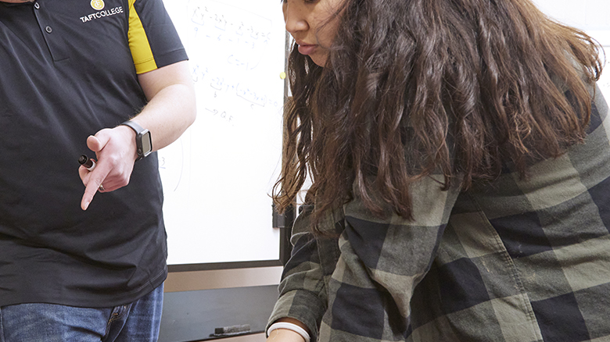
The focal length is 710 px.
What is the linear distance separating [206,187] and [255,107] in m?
0.34

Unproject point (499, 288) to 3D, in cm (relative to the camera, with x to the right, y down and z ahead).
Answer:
(20, 12, 77)

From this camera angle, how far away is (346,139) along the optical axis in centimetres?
79

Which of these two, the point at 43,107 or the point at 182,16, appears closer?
the point at 43,107

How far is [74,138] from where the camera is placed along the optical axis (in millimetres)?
1248

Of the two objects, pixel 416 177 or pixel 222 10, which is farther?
pixel 222 10

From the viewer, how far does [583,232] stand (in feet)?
2.53

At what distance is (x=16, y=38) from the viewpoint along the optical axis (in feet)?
4.02

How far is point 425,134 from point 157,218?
0.75 metres

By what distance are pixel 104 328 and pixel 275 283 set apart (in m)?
1.46

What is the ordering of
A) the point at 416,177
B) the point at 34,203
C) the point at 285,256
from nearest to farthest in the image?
the point at 416,177, the point at 34,203, the point at 285,256

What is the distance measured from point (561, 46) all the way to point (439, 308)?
33 centimetres

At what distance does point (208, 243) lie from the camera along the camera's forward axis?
89.6 inches

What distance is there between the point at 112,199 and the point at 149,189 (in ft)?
0.29

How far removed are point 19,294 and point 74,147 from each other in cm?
27

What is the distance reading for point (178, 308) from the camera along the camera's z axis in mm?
2087

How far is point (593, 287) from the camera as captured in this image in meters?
0.77

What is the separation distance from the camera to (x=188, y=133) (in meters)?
2.24

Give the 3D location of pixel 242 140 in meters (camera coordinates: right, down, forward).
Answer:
(-0.21, -0.11, 2.39)

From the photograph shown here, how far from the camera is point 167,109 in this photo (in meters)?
1.26

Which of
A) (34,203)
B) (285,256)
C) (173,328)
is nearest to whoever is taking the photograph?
(34,203)

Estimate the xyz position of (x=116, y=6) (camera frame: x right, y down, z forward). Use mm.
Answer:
(-361, -316, 1325)

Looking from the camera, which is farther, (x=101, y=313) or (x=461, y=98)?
(x=101, y=313)
